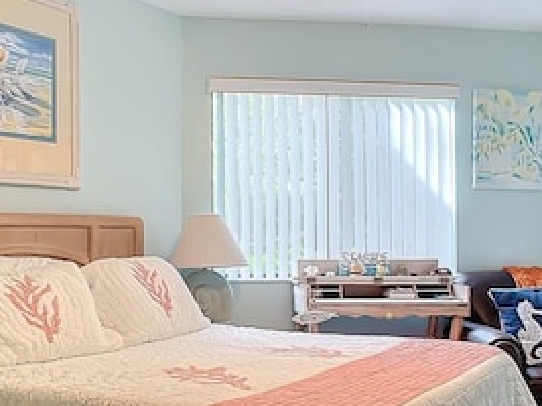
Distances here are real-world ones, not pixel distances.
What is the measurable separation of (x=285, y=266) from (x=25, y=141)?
1808 millimetres

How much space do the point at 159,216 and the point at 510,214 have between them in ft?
7.39

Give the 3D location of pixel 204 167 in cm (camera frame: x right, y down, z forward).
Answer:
(-41, -21, 425)

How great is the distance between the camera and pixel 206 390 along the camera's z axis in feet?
6.06

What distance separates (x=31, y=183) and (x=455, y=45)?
2.81 meters

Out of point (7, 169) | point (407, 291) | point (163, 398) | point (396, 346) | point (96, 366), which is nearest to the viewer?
point (163, 398)

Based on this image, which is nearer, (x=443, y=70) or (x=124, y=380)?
(x=124, y=380)

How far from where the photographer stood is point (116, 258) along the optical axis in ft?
10.6

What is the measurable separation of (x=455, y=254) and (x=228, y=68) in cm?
185

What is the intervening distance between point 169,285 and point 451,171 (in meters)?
2.26

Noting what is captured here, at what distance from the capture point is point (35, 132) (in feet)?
10.8

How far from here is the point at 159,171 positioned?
4.04 metres

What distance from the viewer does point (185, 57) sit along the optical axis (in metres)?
4.25

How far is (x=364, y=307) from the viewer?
3.98 m

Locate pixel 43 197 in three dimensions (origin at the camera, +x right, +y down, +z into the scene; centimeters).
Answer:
(-110, -2, 334)

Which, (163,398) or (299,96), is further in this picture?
(299,96)

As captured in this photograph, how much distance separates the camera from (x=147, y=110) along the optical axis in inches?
157

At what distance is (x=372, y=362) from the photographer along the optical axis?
90.8 inches

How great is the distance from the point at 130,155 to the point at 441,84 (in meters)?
2.03

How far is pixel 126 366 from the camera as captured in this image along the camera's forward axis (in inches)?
87.6

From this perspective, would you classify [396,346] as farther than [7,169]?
No

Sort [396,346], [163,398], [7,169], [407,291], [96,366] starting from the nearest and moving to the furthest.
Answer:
[163,398]
[96,366]
[396,346]
[7,169]
[407,291]

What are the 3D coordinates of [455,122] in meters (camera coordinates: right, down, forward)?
(1.17, -0.50, 4.63)
